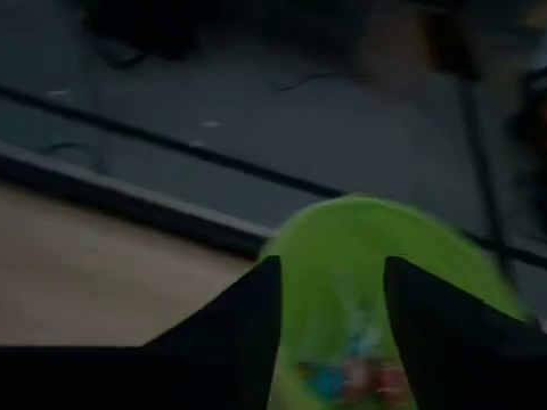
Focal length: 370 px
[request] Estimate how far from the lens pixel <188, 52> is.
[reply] 226 centimetres.
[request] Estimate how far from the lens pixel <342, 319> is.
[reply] 28 centimetres.
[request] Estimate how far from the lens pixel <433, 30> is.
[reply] 327 centimetres.
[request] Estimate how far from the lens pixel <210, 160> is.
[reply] 167 centimetres.
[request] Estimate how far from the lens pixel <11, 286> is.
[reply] 28 centimetres.
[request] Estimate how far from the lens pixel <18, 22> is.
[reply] 216 centimetres.
